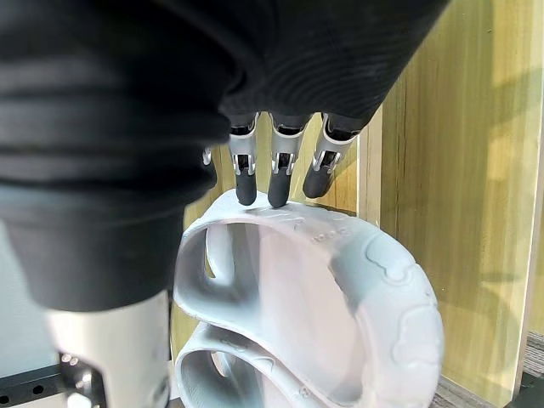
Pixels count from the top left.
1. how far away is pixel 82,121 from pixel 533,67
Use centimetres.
26.6 cm
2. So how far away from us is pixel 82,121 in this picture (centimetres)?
3.7 cm
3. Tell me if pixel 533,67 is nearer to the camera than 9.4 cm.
nope
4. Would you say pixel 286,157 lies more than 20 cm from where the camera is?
nope
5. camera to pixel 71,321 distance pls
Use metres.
0.047 m
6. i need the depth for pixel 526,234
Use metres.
0.189 m
